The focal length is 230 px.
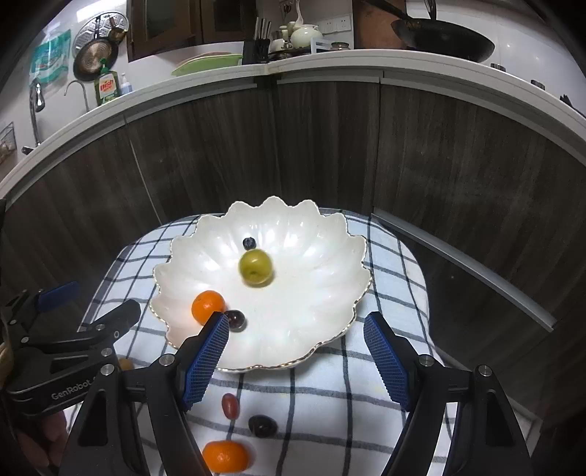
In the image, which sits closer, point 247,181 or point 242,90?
point 242,90

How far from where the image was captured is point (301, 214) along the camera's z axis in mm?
362

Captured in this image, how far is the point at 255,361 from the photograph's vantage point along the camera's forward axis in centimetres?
21.6

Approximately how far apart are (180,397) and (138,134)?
604mm

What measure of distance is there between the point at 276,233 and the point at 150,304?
0.227 meters

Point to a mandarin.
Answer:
(208,307)

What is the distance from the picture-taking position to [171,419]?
0.047m

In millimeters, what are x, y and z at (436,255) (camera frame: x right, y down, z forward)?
(328, 7, 458)

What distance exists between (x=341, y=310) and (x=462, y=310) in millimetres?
436

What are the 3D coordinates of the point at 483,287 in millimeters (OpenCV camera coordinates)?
(425, 79, 379)

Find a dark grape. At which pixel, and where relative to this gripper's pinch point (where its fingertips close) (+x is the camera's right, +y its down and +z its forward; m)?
[236, 319], offset (-0.073, 0.044, 0.130)

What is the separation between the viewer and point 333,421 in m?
0.180

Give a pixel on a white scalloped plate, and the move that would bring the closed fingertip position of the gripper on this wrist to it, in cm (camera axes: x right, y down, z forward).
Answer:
[311, 293], offset (2.0, 1.9, 17.4)

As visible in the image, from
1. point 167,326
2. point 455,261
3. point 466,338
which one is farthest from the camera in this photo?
point 466,338

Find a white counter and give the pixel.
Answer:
[330,58]

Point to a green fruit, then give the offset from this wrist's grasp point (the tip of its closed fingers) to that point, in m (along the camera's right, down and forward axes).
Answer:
(255, 267), offset (-0.056, -0.015, 0.173)

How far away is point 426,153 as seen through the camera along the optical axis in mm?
365

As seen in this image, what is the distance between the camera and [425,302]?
280 millimetres

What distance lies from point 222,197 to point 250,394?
605 millimetres

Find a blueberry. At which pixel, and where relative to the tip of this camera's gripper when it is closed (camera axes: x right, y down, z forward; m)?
[249, 242], offset (-0.078, -0.053, 0.241)

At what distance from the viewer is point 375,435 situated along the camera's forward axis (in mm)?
159

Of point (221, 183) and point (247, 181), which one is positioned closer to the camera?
point (221, 183)

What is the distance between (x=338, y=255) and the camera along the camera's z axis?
31.4 cm
